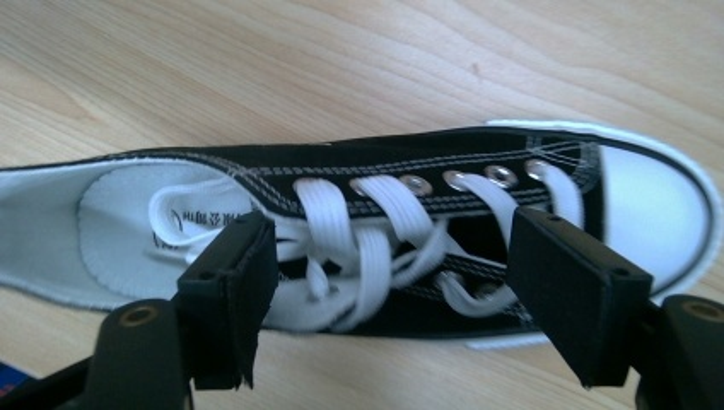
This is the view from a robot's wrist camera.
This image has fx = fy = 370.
Who's farther from the camera here, the spot at pixel (x=311, y=159) or the spot at pixel (x=618, y=70)?
Answer: the spot at pixel (x=618, y=70)
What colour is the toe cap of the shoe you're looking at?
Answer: White
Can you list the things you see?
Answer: A laced shoe, a wooden surface, two gripper fingers and a bit of something blue at the edge
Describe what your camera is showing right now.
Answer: A black and white shoe with loosely tied laces lies on a light wood-grain surface, with my two black gripper fingers in front of it.
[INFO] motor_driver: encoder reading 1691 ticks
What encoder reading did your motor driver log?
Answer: The motor driver logged an encoder reading of 1691 ticks.
